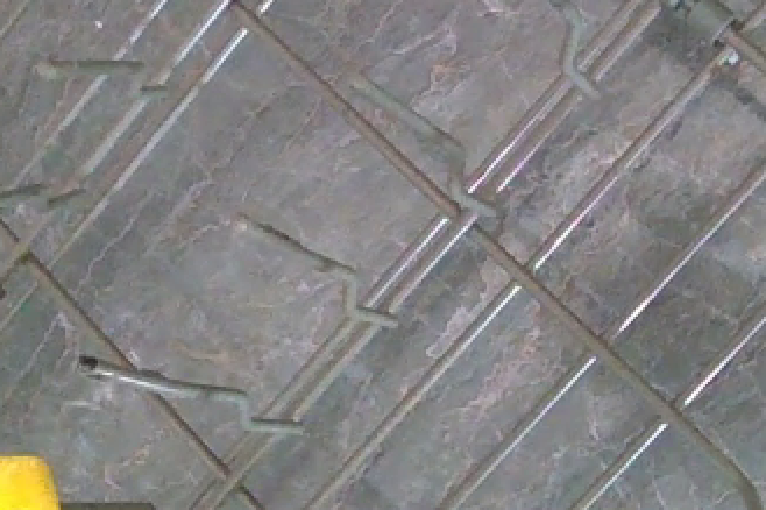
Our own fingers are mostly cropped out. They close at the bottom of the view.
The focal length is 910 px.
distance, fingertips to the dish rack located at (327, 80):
23 cm.
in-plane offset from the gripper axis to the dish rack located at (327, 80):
Left 5 cm; down 4 cm.
